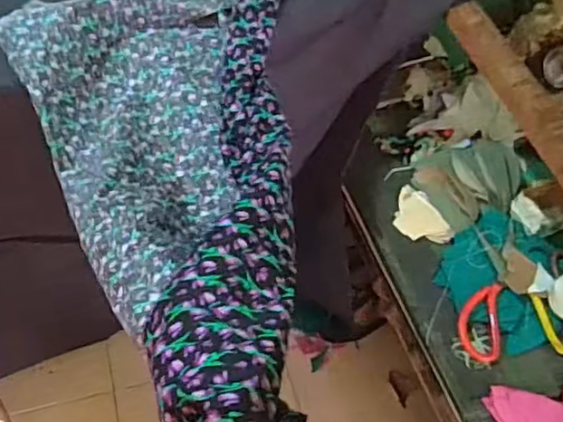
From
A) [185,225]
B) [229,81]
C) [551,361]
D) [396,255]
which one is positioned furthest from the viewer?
[396,255]

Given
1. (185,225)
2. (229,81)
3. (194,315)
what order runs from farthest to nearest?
(229,81) → (185,225) → (194,315)

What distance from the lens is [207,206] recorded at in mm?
640

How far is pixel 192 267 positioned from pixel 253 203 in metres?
0.088

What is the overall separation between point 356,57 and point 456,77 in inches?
11.22

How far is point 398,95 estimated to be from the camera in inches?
41.27

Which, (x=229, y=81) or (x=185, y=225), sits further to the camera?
(x=229, y=81)

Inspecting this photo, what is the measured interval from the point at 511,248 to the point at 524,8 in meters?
0.424

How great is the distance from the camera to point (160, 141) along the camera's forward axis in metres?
0.693

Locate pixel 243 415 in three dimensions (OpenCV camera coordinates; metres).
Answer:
(-0.019, 0.102, 0.310)

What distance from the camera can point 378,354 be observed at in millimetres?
1397

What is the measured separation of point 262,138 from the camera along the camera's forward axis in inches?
24.68

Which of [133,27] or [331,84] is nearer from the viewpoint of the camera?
[133,27]

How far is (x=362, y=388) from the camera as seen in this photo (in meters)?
1.393

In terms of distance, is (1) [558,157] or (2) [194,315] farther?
(1) [558,157]

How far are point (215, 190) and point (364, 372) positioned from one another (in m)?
0.873

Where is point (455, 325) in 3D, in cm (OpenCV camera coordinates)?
(22.3, 15.0, 82.9)

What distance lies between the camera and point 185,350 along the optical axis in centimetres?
37.1

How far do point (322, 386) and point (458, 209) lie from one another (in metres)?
0.645

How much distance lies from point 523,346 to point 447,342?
0.314ft

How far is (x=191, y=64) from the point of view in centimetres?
74.8

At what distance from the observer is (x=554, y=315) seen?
83.5 cm

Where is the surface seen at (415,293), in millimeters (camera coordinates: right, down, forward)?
(177, 114, 865)
